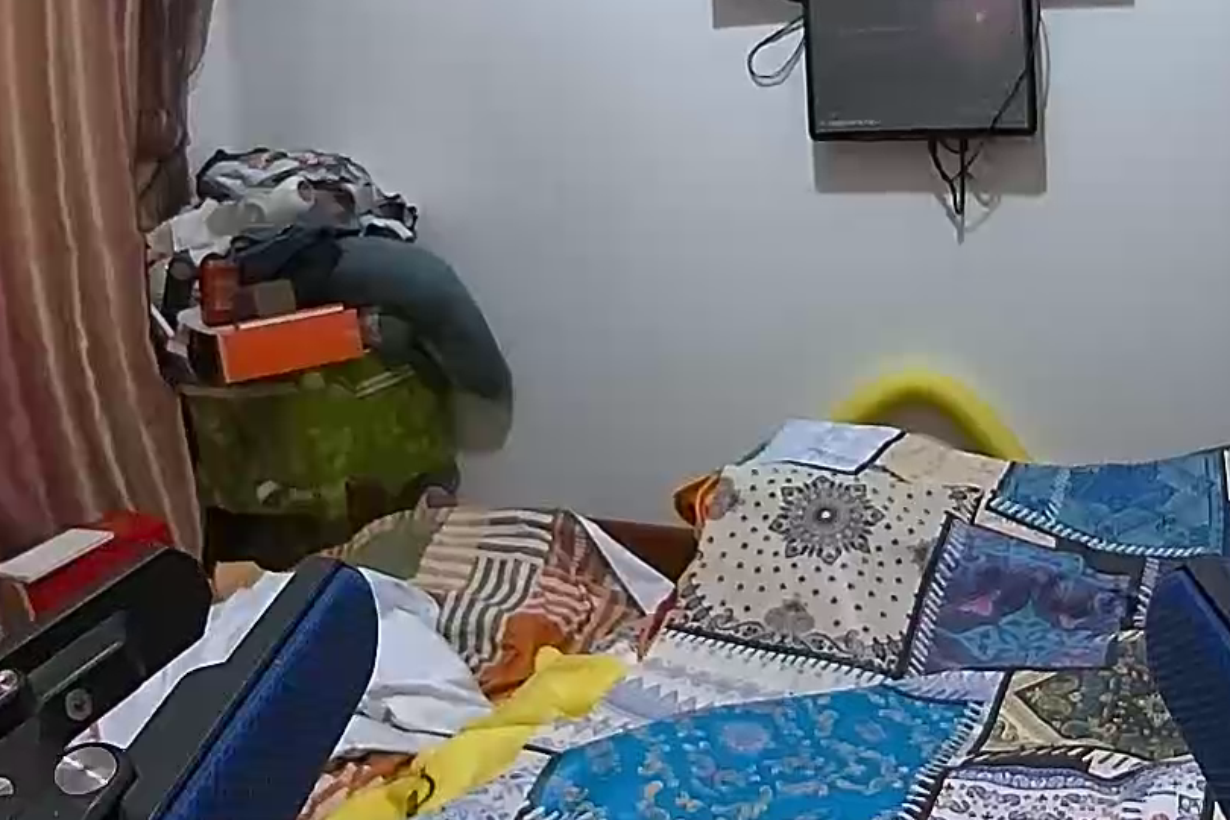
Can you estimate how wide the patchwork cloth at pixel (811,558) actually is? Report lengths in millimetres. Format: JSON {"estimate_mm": 213}
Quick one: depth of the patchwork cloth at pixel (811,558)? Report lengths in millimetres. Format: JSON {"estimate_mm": 833}
